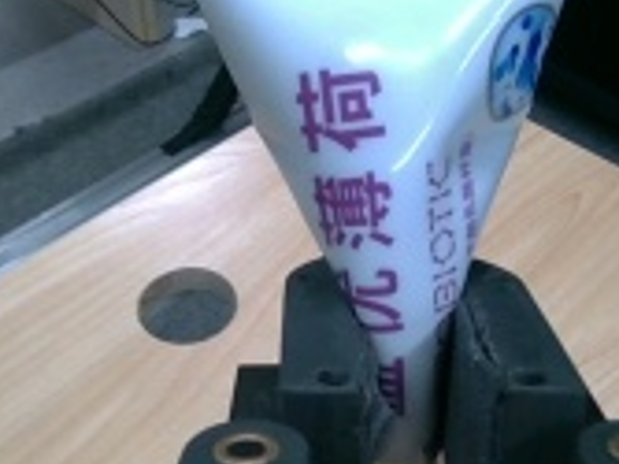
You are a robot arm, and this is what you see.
In the real scene, the spot at (272, 246) and the spot at (79, 391) are separated by 0.125 m, point to point.
Going straight from the spot at (153, 194) to the spot at (372, 79) covers 0.390 m.
Along the depth axis, the spot at (272, 246) lies beyond the spot at (372, 79) by 0.350 m.
From the camera's viewpoint, the farther of the spot at (398, 406) and the spot at (153, 194) is the spot at (153, 194).
